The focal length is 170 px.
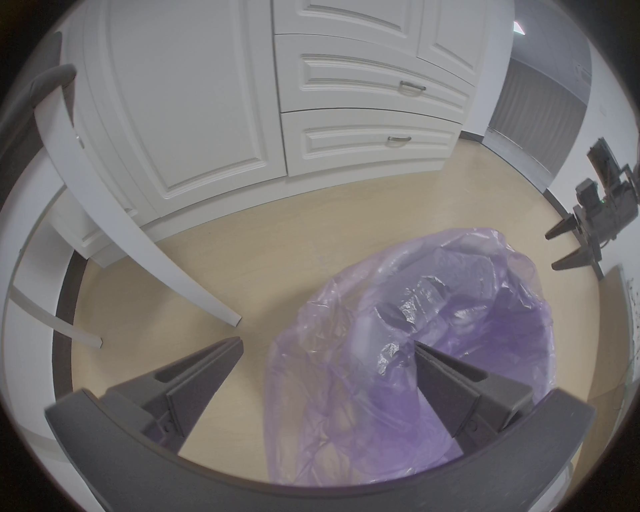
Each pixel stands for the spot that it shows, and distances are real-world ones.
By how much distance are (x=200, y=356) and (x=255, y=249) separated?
39.6cm

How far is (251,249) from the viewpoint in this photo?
0.435 metres

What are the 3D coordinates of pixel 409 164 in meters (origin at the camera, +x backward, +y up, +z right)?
(-0.621, 0.387, 0.378)

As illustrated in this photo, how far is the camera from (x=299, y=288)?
376 mm

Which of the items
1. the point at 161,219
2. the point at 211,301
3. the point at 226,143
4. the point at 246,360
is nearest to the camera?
the point at 211,301

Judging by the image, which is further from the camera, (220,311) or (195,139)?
(195,139)

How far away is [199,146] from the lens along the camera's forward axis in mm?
309

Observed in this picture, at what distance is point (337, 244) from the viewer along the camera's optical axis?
44.5 cm

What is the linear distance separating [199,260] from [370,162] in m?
0.622

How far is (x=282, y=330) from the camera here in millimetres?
322

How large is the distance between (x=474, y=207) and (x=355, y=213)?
0.568 metres

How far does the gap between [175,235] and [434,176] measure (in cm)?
108.8

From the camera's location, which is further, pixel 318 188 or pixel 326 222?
pixel 318 188

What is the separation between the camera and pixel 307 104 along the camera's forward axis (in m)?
0.330

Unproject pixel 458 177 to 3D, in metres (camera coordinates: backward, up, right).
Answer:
(-0.708, 0.424, 0.742)

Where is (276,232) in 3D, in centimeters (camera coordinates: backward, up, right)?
(-46.8, 6.8, -11.8)

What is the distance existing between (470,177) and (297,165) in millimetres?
987

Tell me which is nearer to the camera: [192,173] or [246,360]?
[246,360]

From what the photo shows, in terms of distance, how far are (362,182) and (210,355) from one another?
0.668 meters

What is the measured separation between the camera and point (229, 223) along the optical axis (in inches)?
19.28

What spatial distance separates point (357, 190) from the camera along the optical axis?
578 mm

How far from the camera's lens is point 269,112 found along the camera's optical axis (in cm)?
31.8

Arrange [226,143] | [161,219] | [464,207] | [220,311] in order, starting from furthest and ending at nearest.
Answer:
1. [464,207]
2. [161,219]
3. [226,143]
4. [220,311]
